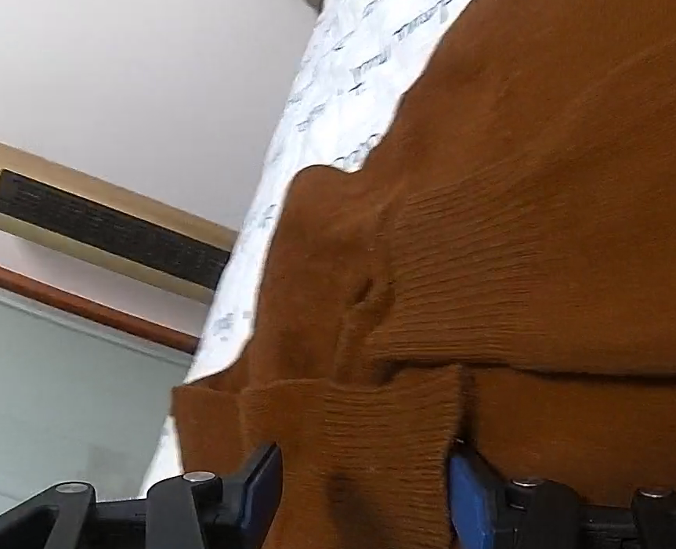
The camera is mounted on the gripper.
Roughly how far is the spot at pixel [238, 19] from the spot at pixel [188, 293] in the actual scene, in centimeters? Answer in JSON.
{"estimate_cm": 48.4}
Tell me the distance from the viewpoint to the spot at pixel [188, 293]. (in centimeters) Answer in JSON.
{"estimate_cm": 94.4}
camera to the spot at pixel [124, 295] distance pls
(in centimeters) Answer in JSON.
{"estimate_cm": 117.7}
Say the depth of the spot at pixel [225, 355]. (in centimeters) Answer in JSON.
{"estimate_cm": 36.3}
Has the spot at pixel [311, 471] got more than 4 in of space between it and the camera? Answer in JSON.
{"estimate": true}
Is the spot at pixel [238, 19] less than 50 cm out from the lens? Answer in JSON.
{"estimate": false}
